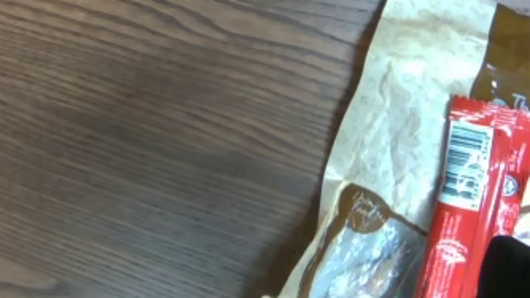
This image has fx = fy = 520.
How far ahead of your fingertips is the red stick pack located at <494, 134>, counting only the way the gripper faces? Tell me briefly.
10.0 cm in the pointing direction.
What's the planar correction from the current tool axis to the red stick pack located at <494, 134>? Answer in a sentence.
It's 11.6 cm right and 3.4 cm down.
